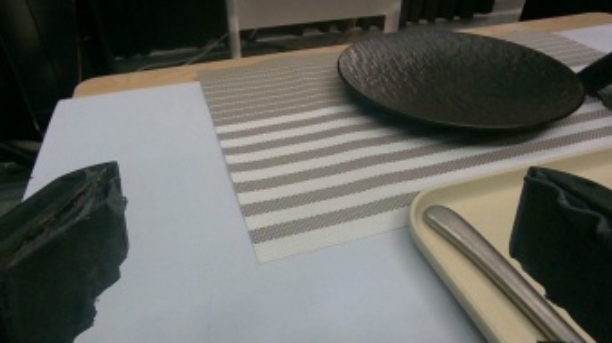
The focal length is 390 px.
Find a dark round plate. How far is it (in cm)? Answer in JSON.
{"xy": [463, 80], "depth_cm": 37.3}
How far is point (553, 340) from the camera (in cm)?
17.0
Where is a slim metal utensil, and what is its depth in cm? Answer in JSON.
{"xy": [445, 221], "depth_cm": 22.6}
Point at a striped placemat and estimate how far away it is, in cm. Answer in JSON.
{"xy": [331, 163], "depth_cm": 28.5}
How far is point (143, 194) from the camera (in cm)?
26.1
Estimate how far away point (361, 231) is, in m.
0.231
